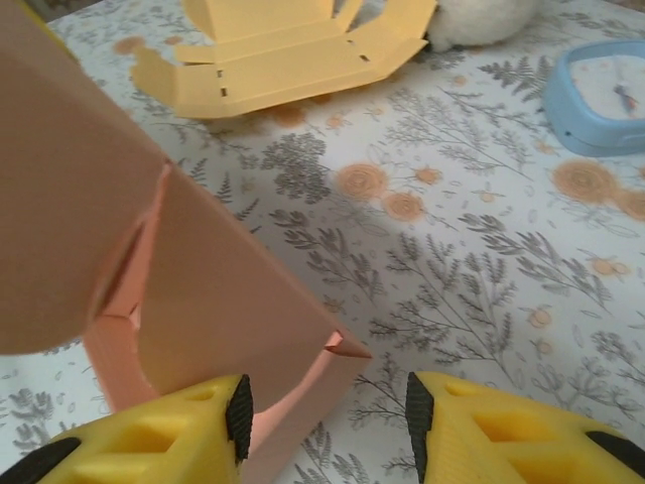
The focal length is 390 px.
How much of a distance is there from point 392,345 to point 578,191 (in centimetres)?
19.2

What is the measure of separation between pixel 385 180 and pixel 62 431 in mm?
273

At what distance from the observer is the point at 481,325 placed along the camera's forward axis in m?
0.245

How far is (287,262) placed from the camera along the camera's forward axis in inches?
11.08

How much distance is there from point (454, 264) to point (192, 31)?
0.425 m

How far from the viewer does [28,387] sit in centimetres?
24.3

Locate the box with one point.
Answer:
[203, 272]

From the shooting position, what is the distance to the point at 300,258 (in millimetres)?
282

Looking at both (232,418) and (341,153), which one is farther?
(341,153)

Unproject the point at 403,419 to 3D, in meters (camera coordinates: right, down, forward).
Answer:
(0.043, 0.099, 0.218)

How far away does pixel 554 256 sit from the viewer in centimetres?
26.8

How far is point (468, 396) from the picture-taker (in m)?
0.076

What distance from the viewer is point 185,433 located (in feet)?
0.212

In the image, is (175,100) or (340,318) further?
(175,100)

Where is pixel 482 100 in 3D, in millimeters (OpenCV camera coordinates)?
(146, -132, 364)

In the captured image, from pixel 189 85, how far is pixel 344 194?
8.23 inches

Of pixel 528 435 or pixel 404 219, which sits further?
pixel 404 219

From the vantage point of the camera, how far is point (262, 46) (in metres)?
0.443
